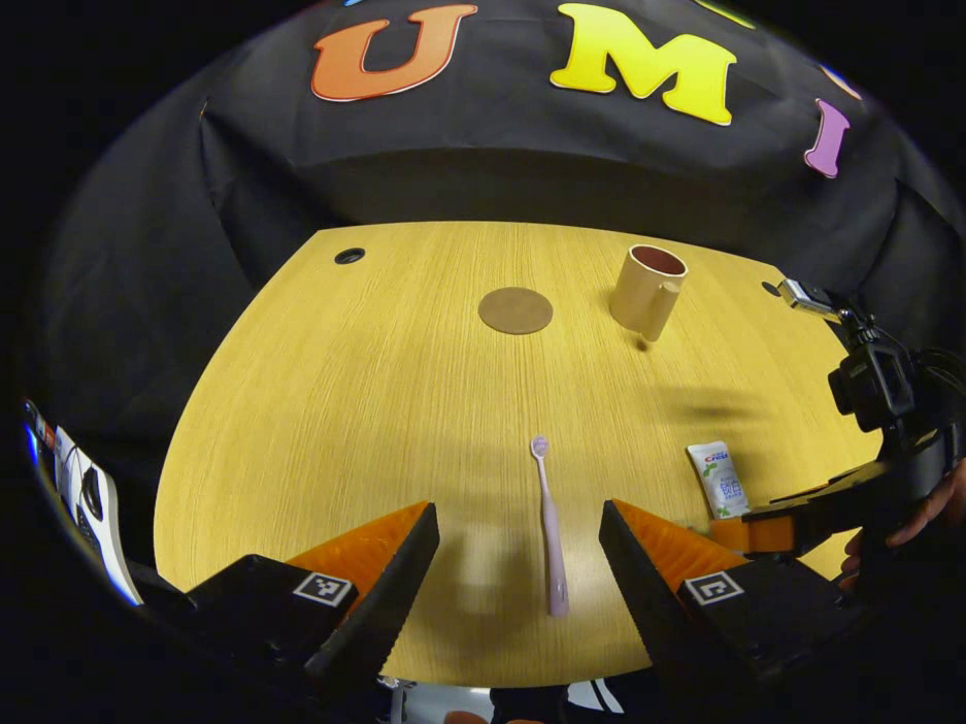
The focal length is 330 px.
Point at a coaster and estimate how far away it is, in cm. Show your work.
Position in the image: (515, 310)
Opposite edges: (478, 310), (553, 310)
Size in the image = 553 - 478 = 75 px
True size: about 9.5 cm
Distance from the camera = focal length * true size / size in the image = 330 * 9.5 / 75 = 41.8 cm
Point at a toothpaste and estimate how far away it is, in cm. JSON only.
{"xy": [708, 455], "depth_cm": 29.2}
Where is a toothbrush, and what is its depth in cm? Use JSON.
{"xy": [557, 589], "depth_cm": 20.4}
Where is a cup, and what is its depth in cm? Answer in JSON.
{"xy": [654, 271], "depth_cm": 33.8}
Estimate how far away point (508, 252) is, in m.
0.508
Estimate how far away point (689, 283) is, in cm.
50.9
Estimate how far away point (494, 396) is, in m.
0.324
